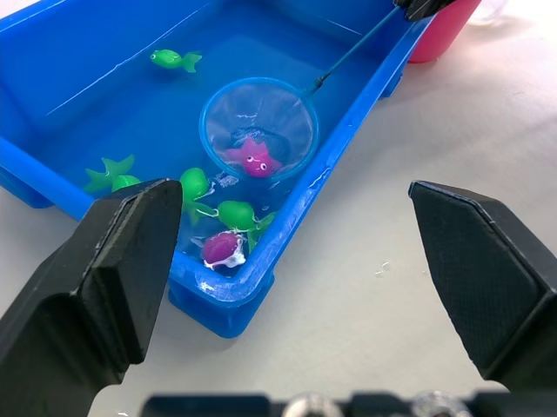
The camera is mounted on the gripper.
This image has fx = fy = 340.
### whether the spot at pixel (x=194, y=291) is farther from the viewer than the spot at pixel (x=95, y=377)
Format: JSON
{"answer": true}

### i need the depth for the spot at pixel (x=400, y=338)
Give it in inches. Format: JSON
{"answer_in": 8.0}

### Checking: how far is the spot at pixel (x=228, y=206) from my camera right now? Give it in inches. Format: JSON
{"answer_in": 8.0}

